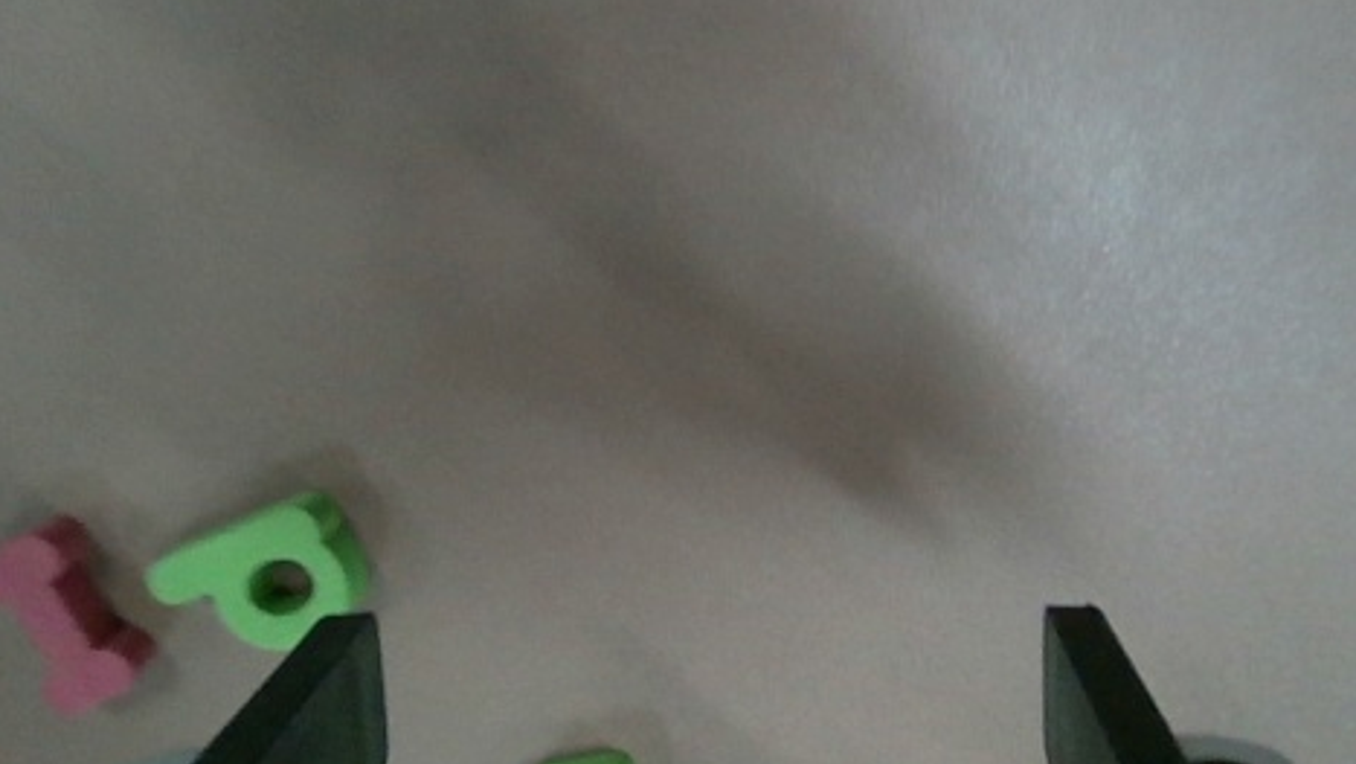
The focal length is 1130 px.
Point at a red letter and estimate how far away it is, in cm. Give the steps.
Location: (62, 617)
Opposite edges: (17, 535), (118, 695)
Span in pixels = √((118 − 17)² + (695 − 535)²) = 189 px
Actual span ≈ 3.3 cm
Distance = focal length × actual span / span in pixels = 1130 × 3.3 / 189 = 19.7 cm
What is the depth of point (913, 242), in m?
0.188
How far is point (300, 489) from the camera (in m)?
0.197
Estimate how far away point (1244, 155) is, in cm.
18.5
